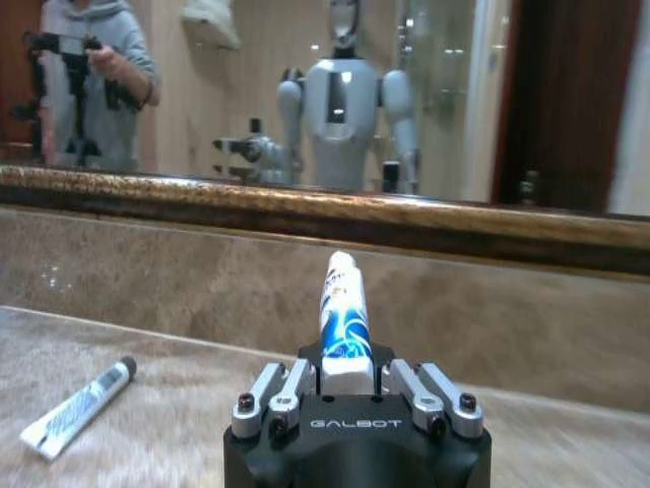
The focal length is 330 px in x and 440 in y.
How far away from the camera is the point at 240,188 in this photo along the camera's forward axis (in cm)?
43.8

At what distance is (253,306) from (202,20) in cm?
170.2

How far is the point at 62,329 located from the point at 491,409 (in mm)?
607

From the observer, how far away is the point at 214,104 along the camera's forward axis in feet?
6.903

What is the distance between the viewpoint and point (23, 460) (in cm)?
29.0

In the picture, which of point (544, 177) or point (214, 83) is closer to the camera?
point (544, 177)

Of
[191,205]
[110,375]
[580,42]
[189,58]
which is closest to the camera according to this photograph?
[110,375]

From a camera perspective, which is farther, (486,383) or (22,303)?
(22,303)

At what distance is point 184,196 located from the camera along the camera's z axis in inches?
17.96

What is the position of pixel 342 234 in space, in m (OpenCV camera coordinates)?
(0.020, -0.016, 0.434)

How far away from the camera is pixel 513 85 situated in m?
1.124

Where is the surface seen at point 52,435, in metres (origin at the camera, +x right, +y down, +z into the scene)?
(-0.256, 0.129, 0.305)

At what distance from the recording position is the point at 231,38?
1.924 m

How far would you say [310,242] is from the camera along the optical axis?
1.462ft

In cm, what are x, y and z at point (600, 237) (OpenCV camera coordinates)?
(31.1, -1.2, 37.2)

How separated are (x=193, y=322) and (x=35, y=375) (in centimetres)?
18.3

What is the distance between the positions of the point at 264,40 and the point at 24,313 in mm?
1951

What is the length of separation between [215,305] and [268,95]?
189.9 cm

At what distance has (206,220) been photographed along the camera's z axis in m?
0.468

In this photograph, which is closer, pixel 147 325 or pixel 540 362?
pixel 540 362

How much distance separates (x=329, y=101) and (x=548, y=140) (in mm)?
707

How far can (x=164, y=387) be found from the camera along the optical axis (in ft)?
1.286

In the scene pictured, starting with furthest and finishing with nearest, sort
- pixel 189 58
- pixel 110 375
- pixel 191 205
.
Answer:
pixel 189 58, pixel 191 205, pixel 110 375
